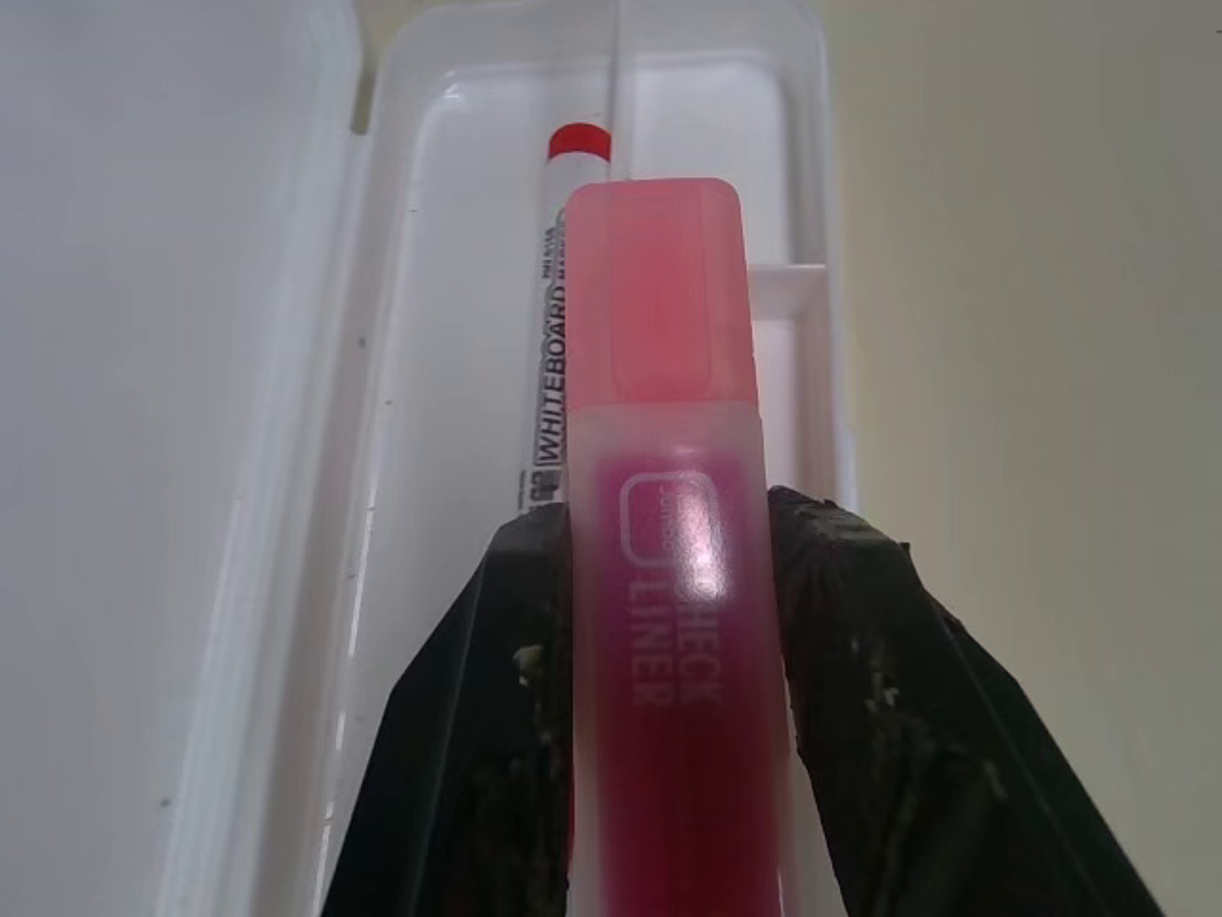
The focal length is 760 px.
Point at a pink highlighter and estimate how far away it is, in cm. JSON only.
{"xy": [680, 736], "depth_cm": 7.7}
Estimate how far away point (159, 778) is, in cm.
11.1
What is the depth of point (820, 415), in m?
0.12
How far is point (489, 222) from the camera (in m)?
0.14
